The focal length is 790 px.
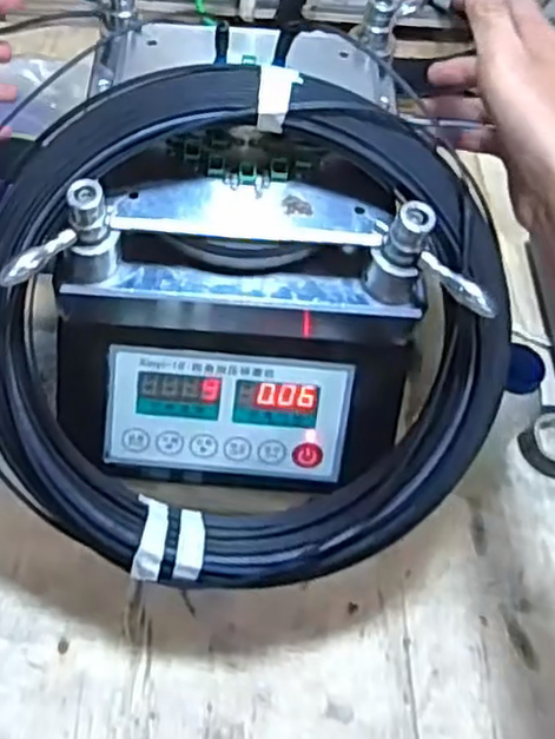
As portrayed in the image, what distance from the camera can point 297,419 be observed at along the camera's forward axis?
0.53 metres

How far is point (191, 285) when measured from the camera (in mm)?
460

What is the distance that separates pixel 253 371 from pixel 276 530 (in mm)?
97

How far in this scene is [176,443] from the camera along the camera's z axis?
53.7cm

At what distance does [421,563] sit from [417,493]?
165 mm

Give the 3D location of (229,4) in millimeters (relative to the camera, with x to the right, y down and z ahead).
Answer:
(-59, -467, 941)

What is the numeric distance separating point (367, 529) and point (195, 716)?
0.634 ft

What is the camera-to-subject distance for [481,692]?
63.5cm

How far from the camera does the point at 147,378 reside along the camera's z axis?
1.684 ft

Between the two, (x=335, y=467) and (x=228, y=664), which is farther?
(x=228, y=664)

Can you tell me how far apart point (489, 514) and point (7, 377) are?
15.74 inches

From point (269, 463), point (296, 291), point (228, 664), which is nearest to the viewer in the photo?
point (296, 291)

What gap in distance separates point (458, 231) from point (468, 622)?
1.065 ft

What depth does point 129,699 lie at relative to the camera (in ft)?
1.96

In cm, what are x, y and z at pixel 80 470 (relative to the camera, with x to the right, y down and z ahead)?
(-12.2, 5.8, 50.1)

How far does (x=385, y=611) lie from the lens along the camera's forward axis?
0.64 m

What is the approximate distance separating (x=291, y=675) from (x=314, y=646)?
0.03 m

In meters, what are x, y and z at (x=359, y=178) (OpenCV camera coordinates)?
(0.047, -0.111, 0.454)

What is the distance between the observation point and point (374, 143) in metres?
0.42

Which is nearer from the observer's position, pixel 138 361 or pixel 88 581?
pixel 138 361

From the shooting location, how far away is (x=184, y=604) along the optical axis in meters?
0.62

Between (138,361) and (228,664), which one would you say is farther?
(228,664)

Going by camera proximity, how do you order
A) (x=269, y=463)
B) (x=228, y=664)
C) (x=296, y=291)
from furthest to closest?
(x=228, y=664) > (x=269, y=463) > (x=296, y=291)
